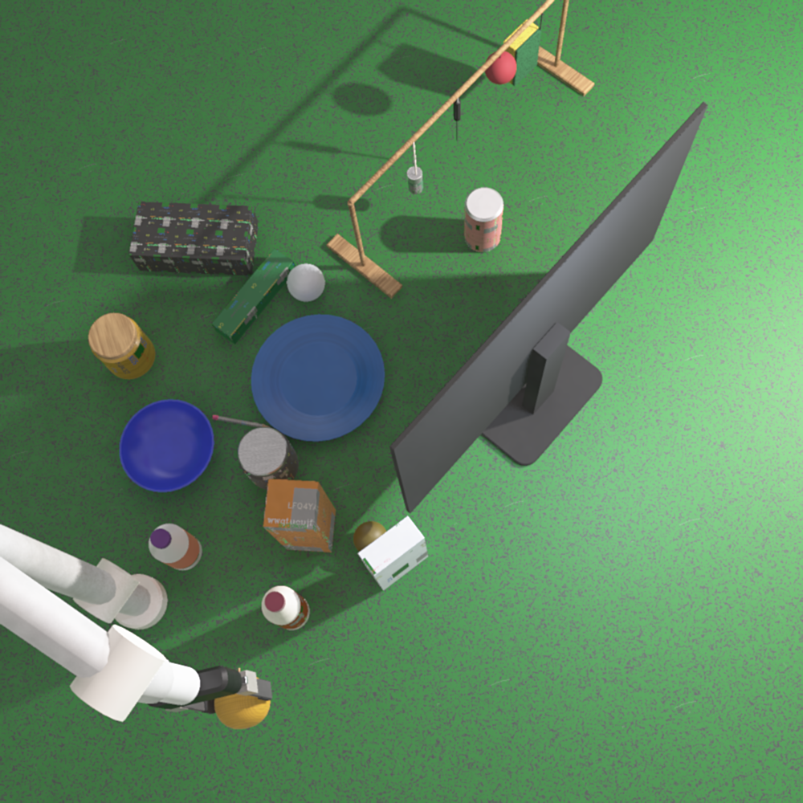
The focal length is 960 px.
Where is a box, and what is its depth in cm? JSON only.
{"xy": [394, 552], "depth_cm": 141.1}
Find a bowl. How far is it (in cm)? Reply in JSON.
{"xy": [166, 446], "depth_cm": 166.6}
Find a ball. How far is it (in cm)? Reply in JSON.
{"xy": [306, 283], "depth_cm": 168.2}
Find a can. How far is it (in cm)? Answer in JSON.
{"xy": [483, 219], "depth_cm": 163.5}
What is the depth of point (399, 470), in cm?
122.1
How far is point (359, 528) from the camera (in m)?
1.559
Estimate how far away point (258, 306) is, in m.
1.713
